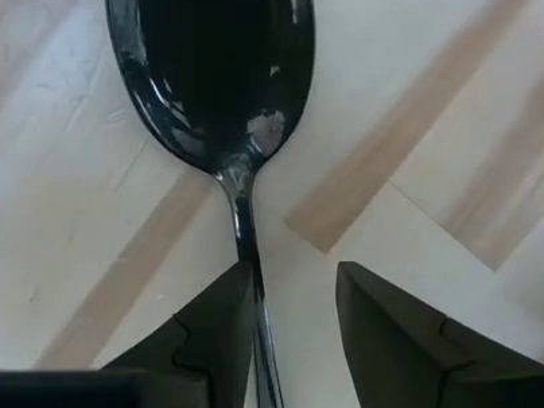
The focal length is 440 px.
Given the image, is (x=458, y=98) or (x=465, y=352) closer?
(x=465, y=352)

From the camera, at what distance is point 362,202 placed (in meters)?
0.116

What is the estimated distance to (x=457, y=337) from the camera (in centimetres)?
6.8

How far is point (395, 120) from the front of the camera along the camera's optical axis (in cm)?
11.3

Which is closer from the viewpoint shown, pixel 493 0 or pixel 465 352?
pixel 465 352

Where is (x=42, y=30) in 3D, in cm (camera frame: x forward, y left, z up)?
(9.9, 5.3, 4.0)

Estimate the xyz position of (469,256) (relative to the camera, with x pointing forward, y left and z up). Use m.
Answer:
(0.122, -0.055, -0.015)

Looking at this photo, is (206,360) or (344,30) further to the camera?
(344,30)

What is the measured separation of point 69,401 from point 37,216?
84mm

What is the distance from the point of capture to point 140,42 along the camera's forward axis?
0.097 m

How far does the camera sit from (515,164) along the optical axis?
11.9 cm

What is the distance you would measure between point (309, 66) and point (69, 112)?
0.058 metres

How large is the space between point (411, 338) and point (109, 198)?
0.077 metres

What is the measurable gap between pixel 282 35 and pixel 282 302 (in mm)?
67

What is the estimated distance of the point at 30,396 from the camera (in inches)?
1.33

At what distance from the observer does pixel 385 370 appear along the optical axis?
0.252ft

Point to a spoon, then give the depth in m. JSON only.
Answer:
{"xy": [210, 59], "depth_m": 0.099}

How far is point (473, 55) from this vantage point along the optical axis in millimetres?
113
